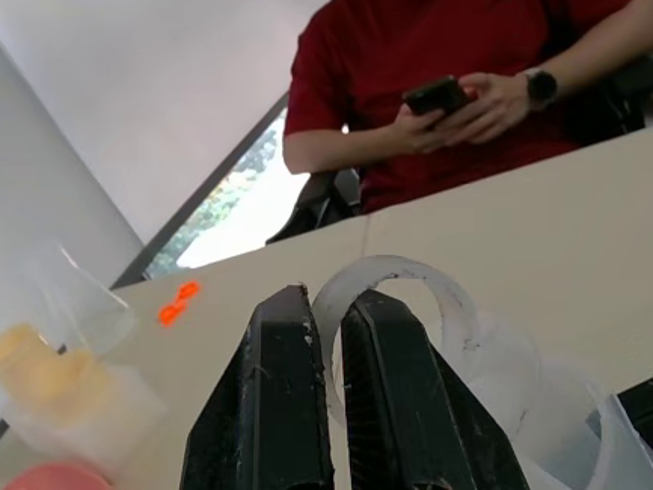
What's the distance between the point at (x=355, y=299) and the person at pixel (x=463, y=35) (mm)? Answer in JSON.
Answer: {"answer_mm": 1018}
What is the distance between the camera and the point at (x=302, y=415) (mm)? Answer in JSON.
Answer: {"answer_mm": 65}
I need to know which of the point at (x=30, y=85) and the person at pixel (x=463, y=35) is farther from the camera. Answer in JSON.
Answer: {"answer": "person at pixel (x=463, y=35)"}
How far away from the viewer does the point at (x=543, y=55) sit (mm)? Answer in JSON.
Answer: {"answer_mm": 1034}
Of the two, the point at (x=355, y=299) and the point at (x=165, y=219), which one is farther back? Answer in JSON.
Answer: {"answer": "point at (x=165, y=219)"}
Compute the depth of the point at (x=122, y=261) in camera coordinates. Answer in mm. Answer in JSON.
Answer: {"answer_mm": 959}
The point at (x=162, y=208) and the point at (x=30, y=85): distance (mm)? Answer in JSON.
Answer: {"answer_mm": 305}
